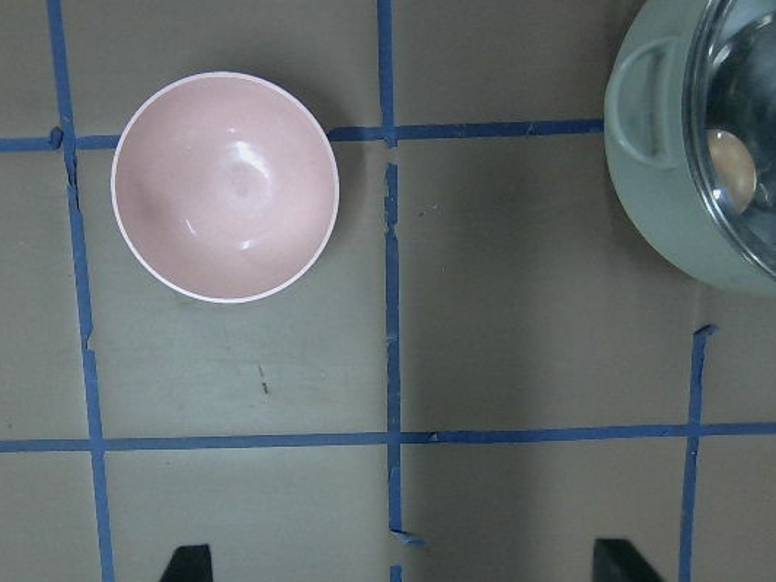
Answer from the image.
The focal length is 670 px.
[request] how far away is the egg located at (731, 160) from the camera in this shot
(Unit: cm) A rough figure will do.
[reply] 42 centimeters
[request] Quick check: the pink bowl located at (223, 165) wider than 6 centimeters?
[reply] yes
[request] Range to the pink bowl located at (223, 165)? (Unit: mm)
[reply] 495 millimeters
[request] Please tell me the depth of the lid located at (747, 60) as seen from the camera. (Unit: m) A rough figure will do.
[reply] 0.44 meters
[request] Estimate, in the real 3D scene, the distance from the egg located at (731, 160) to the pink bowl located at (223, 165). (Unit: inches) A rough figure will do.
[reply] 13 inches
